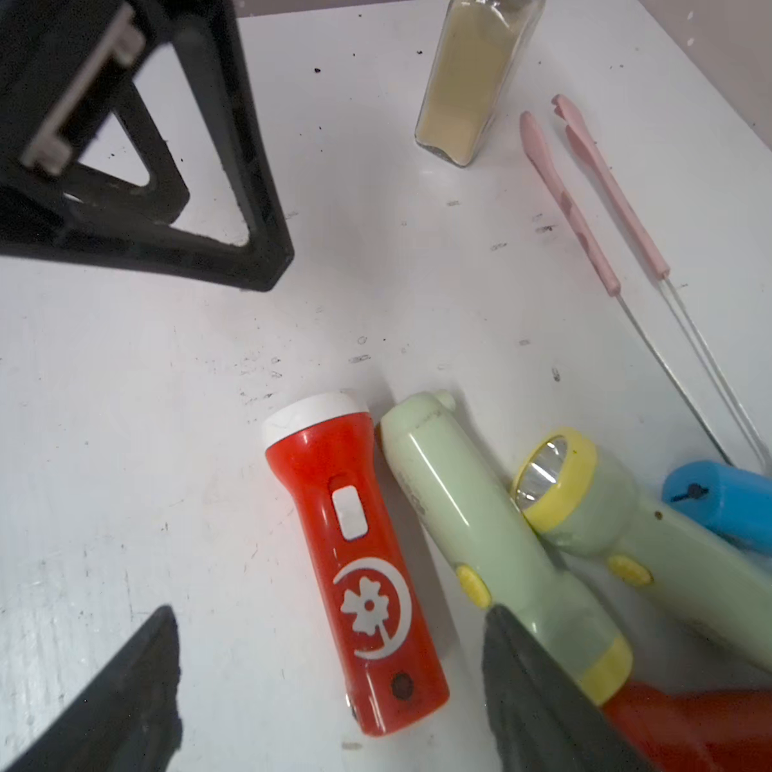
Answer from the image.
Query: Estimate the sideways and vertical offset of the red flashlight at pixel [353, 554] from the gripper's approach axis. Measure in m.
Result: right by 0.007, down by 0.040
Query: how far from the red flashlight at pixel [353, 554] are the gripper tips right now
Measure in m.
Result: 0.070
